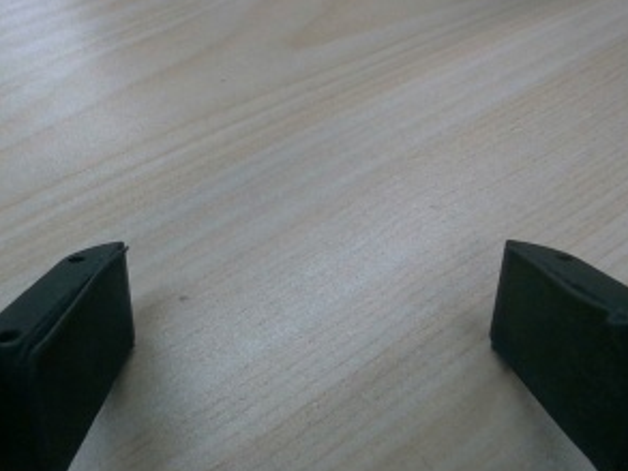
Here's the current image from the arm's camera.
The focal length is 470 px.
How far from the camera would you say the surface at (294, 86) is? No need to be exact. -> Approx. 0.14 metres
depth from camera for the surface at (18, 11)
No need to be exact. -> Approx. 0.15 metres
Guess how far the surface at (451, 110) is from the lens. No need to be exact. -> Approx. 0.14 metres
